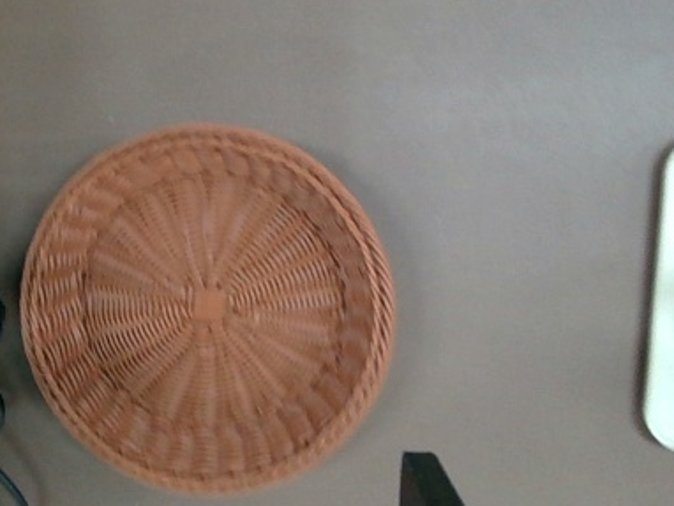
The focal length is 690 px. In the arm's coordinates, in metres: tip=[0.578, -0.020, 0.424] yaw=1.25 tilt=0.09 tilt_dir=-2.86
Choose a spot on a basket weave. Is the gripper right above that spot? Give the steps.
Basket weave: at (209, 302)
Going straight down, the gripper lands at: (264, 260)
Offset right in the image ~ -0.047 m
Offset up in the image ~ -0.034 m
Image right, in the arm's axes = (cos(yaw), sin(yaw)) = (cos(1.25), sin(1.25)) = (0.315, 0.949)
Image up, in the arm's axes = (-sin(yaw), cos(yaw)) = (-0.949, 0.315)
Move = offset right * image right + offset up * image up = -0.047 * (0.315, 0.949) + (-0.034) * (-0.949, 0.315) = (0.017, -0.055) m
New position = tip + move = (0.578, -0.020) + (0.017, -0.055) = (0.595, -0.075) m
Length of the move = sqrt(0.017**2 + (-0.055)**2) = 0.058 m
Lined up (within 0.02 m)? 0.058 >= 0.02, so no
